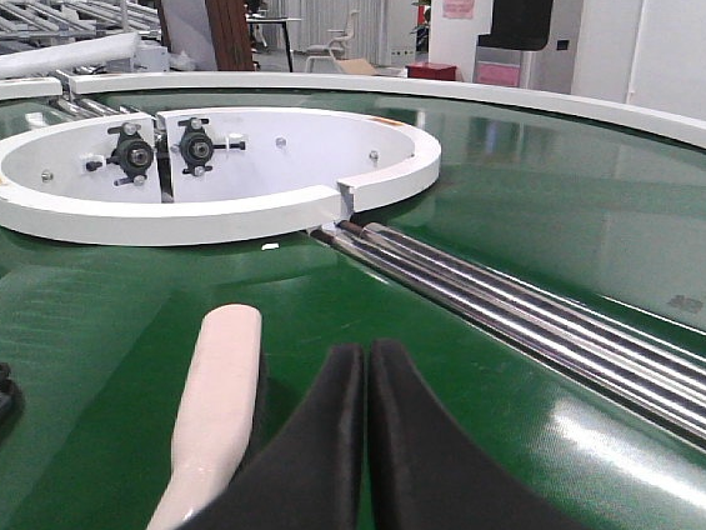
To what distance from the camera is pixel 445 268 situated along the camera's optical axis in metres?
0.601

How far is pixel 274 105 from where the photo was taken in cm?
144.2

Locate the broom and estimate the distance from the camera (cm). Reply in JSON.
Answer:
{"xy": [218, 390], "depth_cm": 32.3}

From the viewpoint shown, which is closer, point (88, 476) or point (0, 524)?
point (0, 524)

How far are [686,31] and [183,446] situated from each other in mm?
3501

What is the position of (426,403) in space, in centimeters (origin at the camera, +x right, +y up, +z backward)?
(1.1, -2.0, -9.1)

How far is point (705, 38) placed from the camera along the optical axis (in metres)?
2.980

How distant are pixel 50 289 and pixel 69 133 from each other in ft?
1.624

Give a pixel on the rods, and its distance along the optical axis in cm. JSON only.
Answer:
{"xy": [561, 320], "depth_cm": 50.8}

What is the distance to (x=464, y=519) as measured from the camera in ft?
0.211

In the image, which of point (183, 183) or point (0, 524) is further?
point (183, 183)

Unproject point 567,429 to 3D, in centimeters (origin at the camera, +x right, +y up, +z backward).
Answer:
(13.2, -10.0, -38.4)

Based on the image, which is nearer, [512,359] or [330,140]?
[512,359]

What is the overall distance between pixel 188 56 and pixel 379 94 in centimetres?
91.7

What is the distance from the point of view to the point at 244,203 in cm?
64.5

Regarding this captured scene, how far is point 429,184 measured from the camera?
0.818m

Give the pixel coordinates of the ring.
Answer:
[213, 209]

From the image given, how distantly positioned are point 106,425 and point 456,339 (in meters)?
0.252

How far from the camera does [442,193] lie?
832mm

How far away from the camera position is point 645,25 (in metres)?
3.179
